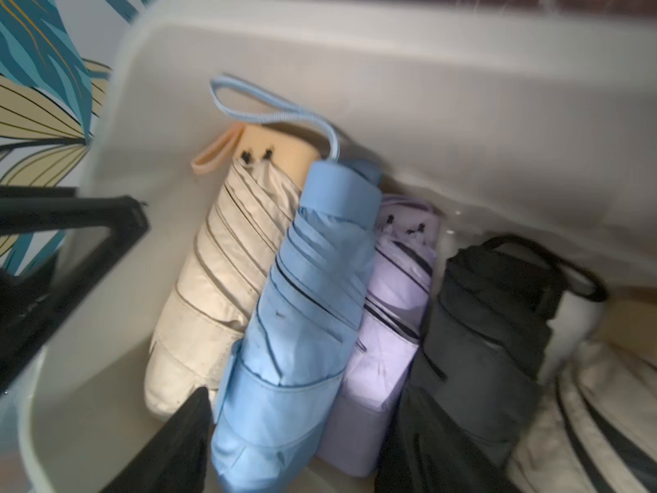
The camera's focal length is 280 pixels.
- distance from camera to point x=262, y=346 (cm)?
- Approx. 12.6 centimeters.
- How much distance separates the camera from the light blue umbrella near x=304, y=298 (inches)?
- Approx. 5.0 inches.
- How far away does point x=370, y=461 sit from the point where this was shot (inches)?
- Approx. 6.8 inches.
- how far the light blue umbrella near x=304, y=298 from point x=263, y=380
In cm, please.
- Approx. 3.9 centimeters.
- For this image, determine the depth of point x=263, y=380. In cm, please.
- Approx. 12.4 centimeters.
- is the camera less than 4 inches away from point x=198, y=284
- No.
